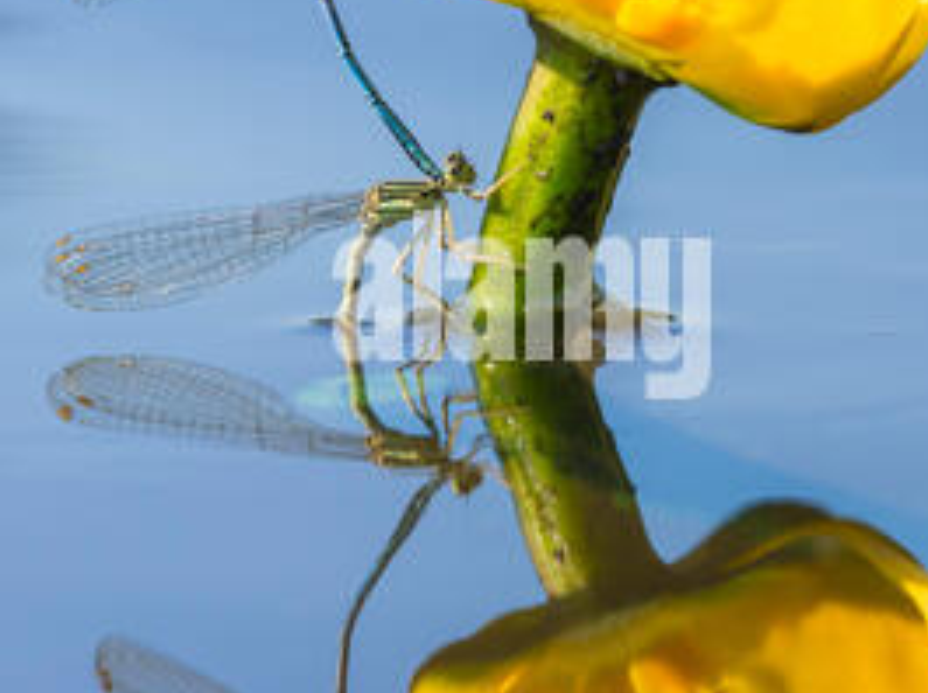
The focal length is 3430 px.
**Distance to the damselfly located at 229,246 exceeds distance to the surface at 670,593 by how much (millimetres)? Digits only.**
67

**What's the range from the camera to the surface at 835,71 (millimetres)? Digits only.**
254

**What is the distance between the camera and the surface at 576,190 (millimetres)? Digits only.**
272

